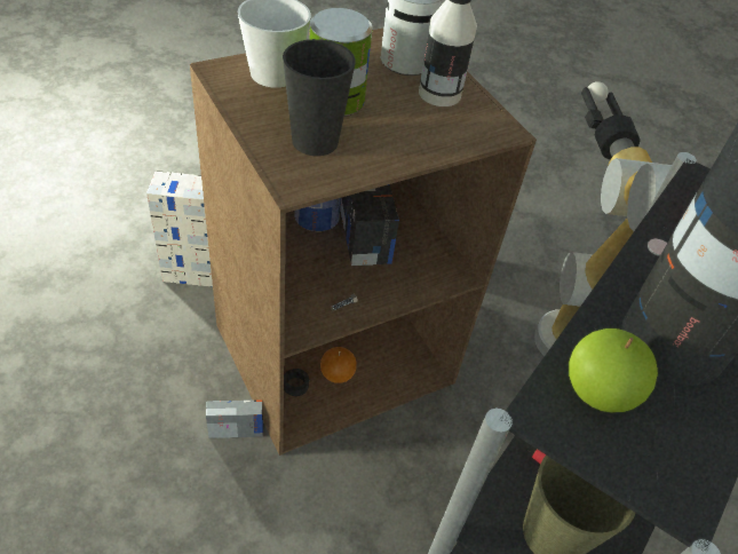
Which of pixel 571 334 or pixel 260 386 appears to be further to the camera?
pixel 260 386

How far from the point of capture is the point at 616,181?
121.2cm

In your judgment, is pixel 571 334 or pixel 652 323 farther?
pixel 571 334

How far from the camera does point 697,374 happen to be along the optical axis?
1.853ft

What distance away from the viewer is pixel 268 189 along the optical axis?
0.81m

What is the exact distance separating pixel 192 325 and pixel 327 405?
312mm

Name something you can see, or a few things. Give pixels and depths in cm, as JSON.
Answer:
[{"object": "can", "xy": [410, 22], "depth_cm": 93.0}, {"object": "cup", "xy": [271, 42], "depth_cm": 88.3}, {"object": "box", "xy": [370, 226], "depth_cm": 106.2}]

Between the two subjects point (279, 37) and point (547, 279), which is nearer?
point (279, 37)

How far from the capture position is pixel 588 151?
6.103ft

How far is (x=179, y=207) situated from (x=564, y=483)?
0.85m

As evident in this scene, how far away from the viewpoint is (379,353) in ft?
4.45

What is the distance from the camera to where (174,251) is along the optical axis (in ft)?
4.47

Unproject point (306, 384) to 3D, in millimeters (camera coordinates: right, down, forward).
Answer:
(-112, 191, 1272)

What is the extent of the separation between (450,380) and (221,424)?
1.396ft

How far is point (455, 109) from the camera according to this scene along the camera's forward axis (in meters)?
0.95

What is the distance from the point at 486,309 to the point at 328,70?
29.70 inches

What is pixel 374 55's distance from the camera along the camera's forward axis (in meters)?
1.02

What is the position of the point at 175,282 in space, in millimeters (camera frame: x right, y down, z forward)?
(-385, 11, 1430)
